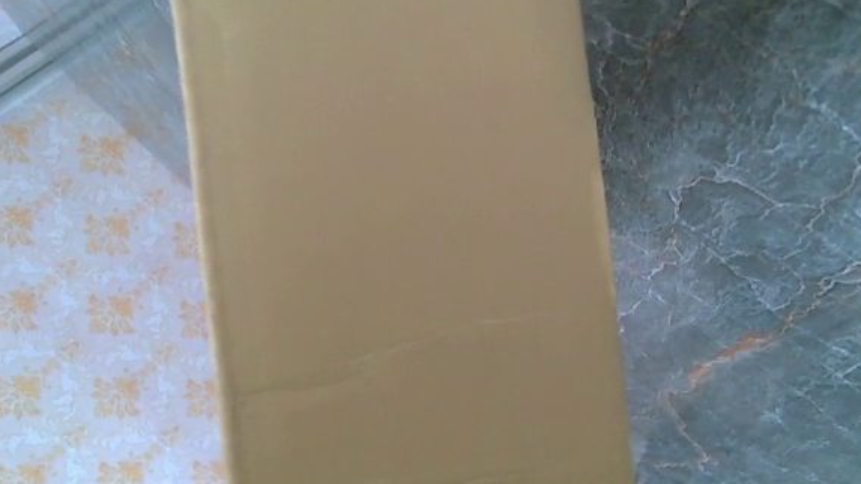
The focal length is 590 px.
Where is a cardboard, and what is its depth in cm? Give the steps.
Location: (389, 104)
Endpoints: (214, 325), (610, 279)
Size in pixels = √((610 - 214)² + (325 - 279)²) = 399 px
Physical size ≈ 4.0 cm
Distance from the camera = focal length × physical size / size in pixels = 590 × 4.0 / 399 = 5.9 cm
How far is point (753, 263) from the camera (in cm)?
13.6
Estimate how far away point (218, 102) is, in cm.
5.8
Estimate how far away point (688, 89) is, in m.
0.112
